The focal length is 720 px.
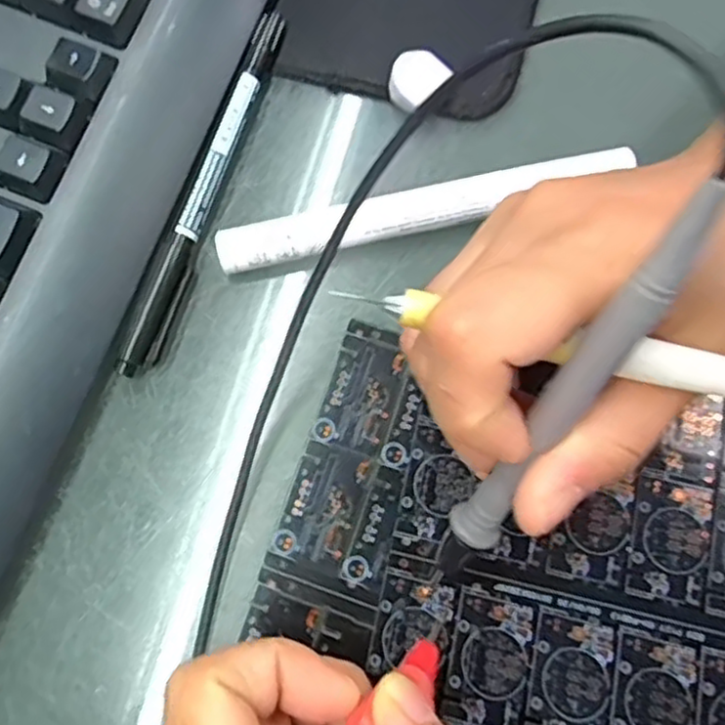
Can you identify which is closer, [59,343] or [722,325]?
[722,325]

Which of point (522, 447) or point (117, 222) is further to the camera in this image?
point (117, 222)

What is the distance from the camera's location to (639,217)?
0.528 ft

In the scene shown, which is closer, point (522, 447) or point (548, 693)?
point (522, 447)

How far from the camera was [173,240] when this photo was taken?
245 mm

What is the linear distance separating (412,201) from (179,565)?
141 mm

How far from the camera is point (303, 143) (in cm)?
26.1

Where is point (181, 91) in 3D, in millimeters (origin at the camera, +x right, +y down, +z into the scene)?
(-64, -96, 249)

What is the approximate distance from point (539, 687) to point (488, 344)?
12.3cm

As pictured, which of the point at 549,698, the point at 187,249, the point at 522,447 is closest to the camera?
the point at 522,447

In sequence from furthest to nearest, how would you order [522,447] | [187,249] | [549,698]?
1. [187,249]
2. [549,698]
3. [522,447]

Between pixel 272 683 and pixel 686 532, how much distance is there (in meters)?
0.135

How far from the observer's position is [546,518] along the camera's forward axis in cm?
17.3

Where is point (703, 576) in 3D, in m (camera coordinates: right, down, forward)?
(0.104, 0.065, 0.228)

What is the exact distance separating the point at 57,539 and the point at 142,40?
0.172 metres

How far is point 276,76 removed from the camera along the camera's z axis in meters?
0.267

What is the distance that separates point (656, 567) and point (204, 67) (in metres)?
0.224

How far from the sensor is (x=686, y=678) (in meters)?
0.221

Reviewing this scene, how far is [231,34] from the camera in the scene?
10.08 inches

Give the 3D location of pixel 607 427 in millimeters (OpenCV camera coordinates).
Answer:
(58, 15, 173)

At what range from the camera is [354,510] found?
0.769 feet

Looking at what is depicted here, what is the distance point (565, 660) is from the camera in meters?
0.223

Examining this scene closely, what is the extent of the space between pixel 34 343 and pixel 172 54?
0.111 m
